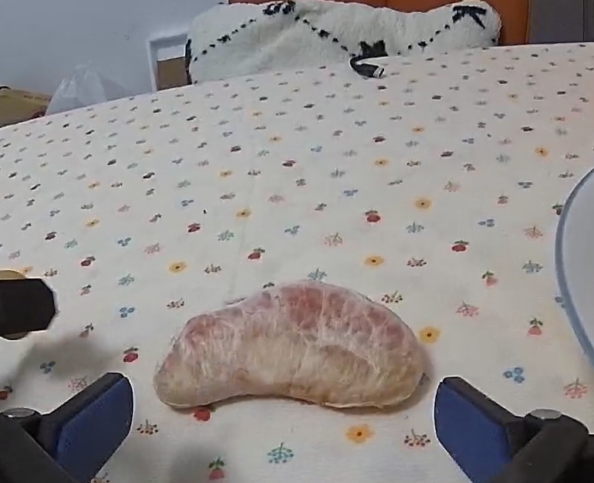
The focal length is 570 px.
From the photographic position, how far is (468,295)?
0.209 meters

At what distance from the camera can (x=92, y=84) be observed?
1.466 meters

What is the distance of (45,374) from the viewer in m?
0.208

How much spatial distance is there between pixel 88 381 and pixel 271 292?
0.256 ft

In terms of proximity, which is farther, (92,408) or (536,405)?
(536,405)

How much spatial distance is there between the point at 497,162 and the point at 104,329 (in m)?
0.205

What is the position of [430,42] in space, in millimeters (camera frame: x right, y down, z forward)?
(176, -260, 712)

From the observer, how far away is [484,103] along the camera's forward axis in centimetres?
35.0

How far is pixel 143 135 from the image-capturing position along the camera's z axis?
39.7cm

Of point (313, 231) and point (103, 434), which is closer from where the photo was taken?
point (103, 434)

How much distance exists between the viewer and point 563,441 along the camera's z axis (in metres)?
0.081

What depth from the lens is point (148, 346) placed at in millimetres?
213

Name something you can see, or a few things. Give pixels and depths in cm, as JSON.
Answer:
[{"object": "peeled pink pomelo segment", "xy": [291, 349], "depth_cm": 18.1}]

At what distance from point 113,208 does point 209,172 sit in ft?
0.194

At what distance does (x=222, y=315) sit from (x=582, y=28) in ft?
5.683

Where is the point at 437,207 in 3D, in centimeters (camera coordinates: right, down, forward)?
(6.4, -1.5, 25.9)

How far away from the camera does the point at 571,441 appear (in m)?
0.081

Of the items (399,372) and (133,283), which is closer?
(399,372)
